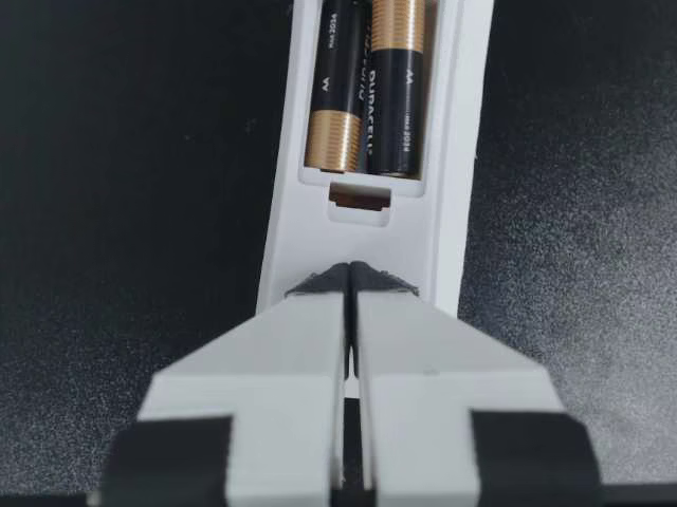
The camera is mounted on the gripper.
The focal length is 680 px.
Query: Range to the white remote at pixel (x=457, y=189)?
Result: Approximately 18.8 cm
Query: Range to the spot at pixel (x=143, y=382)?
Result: Approximately 19.5 cm
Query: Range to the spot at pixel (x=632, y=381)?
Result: Approximately 20.1 cm
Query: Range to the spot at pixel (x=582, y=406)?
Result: Approximately 20.0 cm
